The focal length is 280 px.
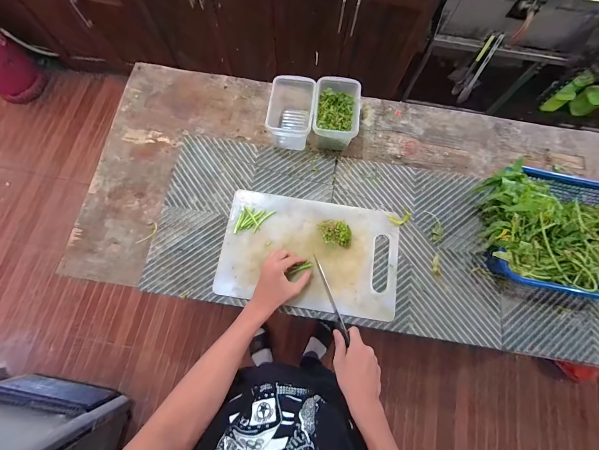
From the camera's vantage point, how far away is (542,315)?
0.61 metres

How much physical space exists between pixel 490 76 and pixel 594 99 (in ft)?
1.43

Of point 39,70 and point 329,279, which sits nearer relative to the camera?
point 329,279

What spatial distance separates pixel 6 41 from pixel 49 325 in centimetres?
163.2

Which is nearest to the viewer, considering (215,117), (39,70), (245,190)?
(245,190)

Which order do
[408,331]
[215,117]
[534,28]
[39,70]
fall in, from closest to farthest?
[408,331], [215,117], [534,28], [39,70]

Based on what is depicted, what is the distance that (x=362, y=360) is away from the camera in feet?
1.63

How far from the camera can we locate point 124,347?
140.7 centimetres

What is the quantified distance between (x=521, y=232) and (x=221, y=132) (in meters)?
0.72

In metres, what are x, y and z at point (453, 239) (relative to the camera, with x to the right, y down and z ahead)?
(0.360, 0.034, 0.650)

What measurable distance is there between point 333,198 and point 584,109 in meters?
1.47

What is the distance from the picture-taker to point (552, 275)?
59.8 centimetres

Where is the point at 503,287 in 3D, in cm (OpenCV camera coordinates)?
(45.4, 14.0, 61.8)

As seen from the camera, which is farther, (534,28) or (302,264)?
(534,28)

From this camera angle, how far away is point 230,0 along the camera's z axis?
122.6 centimetres

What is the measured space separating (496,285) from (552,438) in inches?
60.20

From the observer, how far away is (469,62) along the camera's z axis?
4.067 ft

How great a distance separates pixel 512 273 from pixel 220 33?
1564 millimetres

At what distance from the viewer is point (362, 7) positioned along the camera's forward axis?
113.6 cm

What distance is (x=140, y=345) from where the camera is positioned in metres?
1.40

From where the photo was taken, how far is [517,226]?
1.792ft

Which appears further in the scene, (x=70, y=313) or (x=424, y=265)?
(x=70, y=313)

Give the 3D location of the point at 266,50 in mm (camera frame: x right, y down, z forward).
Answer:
(-170, -889, 1417)
